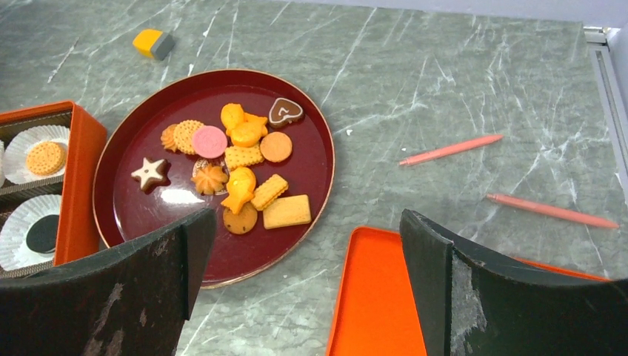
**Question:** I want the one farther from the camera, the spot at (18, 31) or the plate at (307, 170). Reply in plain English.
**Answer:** Of the pair the spot at (18, 31) and the plate at (307, 170), the one farther out is the spot at (18, 31).

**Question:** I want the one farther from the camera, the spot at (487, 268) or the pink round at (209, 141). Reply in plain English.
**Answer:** Of the pair the spot at (487, 268) and the pink round at (209, 141), the one farther out is the pink round at (209, 141).

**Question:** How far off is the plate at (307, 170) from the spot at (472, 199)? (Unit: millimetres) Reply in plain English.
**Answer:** The segment joining the spot at (472, 199) and the plate at (307, 170) has a length of 205 millimetres.

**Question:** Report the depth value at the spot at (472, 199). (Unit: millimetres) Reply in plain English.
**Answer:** The distance between the lens and the spot at (472, 199) is 389 millimetres.

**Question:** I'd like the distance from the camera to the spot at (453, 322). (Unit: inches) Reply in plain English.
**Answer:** The range from the camera to the spot at (453, 322) is 3.6 inches.

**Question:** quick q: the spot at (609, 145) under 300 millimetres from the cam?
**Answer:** nope

